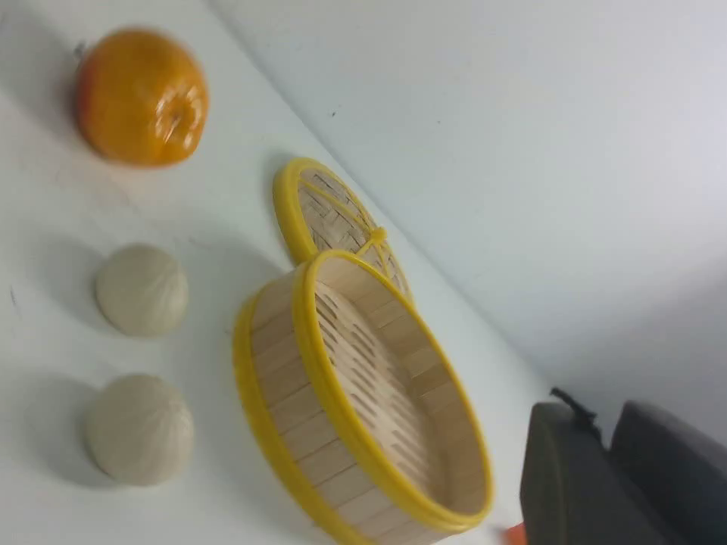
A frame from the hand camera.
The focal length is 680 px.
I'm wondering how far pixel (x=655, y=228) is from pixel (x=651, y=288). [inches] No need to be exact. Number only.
5

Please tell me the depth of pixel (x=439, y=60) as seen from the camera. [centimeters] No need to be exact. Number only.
78

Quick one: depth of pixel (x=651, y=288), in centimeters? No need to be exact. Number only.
103

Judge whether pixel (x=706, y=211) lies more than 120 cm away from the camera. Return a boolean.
False

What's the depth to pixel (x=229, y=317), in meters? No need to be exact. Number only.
0.46

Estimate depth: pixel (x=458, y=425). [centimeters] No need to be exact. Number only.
58

